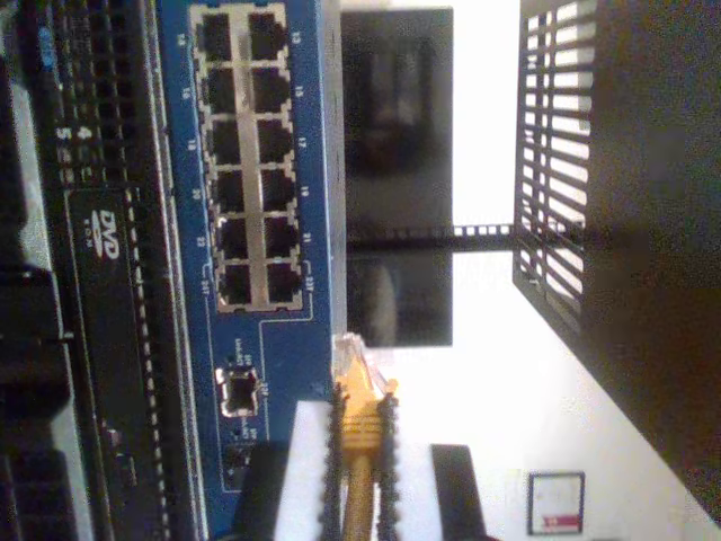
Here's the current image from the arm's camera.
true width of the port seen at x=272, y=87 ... 1.0 centimeters
